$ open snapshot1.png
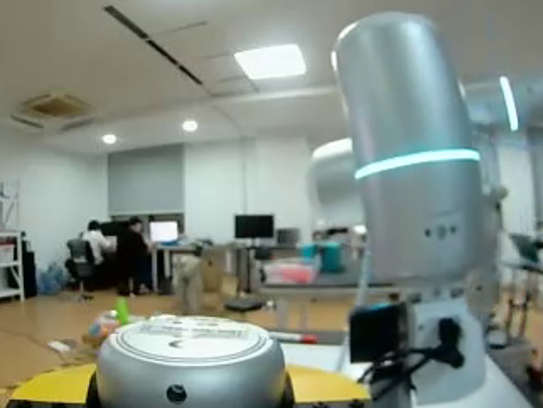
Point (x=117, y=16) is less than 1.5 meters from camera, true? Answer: Nope.
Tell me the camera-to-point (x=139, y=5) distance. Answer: About 2.18 meters from the camera.
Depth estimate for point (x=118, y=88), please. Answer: It's about 3.57 meters away.
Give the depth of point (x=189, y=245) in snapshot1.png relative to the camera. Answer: Around 4.90 meters.
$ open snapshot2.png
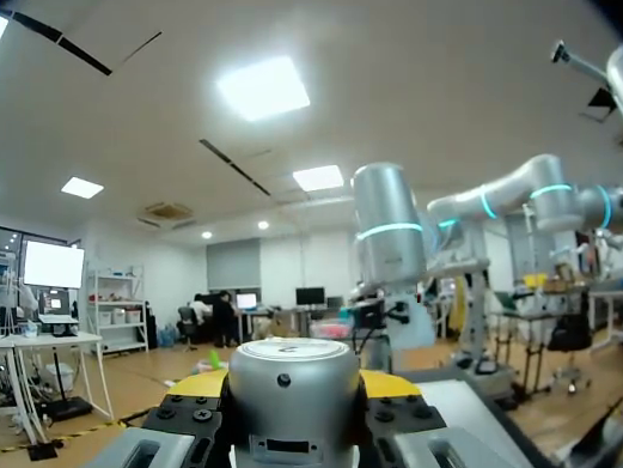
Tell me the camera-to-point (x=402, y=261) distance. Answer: 0.33 meters or so.
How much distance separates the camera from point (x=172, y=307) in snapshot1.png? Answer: Depth: 4.14 meters.
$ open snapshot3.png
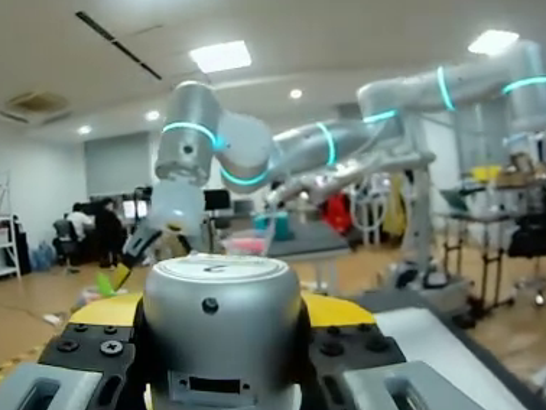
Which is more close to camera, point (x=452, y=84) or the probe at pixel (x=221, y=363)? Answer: The probe at pixel (x=221, y=363) is nearer the lens.
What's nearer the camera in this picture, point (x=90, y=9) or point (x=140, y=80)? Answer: Point (x=90, y=9).
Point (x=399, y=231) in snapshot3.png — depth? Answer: I'd estimate 4.22 meters.
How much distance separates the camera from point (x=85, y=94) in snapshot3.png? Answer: That's 3.29 meters.
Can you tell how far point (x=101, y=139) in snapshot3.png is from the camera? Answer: 4.87 meters or so.
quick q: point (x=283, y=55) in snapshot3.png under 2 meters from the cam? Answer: Nope.
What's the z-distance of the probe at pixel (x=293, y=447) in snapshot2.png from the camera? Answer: Estimated at 0.06 meters.
